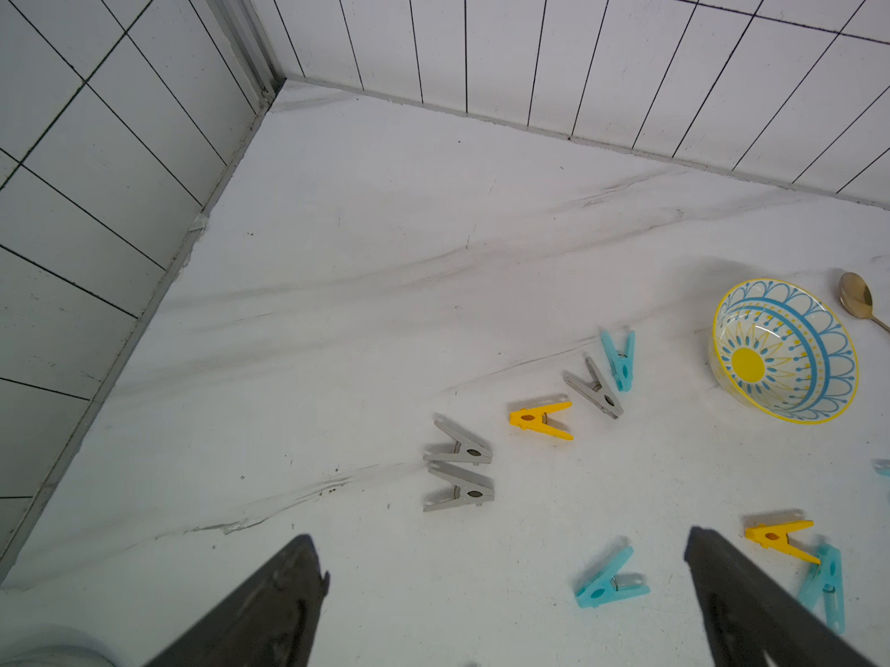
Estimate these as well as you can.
Input: Of the left or right border of the picture, which does the teal-blue plastic clothespin located at (823, 585) sit nearer to?
Output: right
Input: Should I tell a person facing the camera to turn to their left from the yellow plastic clothespin located at (530, 418) to find the teal-blue plastic clothespin located at (823, 585)?
Output: yes
Input: Discarding the one that sits lower in the picture, which of the teal-blue plastic clothespin located at (823, 585) or the yellow plastic clothespin located at (530, 418) is kept?
Output: the yellow plastic clothespin
